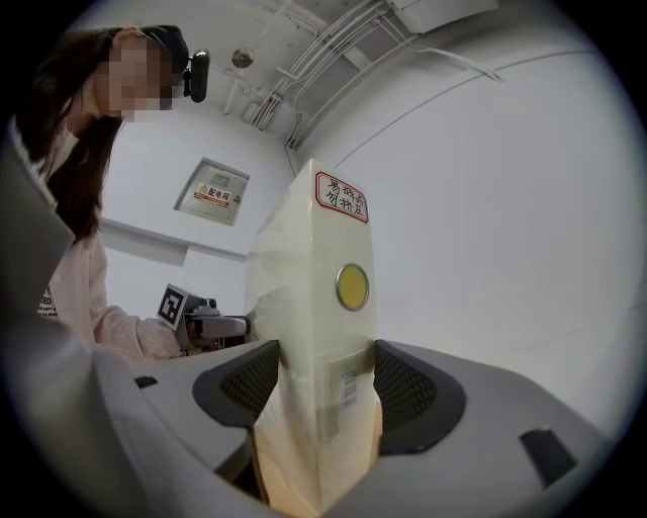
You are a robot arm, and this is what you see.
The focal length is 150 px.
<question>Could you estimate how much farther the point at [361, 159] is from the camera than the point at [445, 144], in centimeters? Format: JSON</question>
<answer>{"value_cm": 38.9}</answer>
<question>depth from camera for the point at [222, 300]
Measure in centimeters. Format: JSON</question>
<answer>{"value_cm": 89.9}</answer>
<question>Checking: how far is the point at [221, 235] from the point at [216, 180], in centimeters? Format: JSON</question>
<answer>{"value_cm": 51.0}</answer>
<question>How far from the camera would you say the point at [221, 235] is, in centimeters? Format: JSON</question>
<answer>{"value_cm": 96.6}</answer>
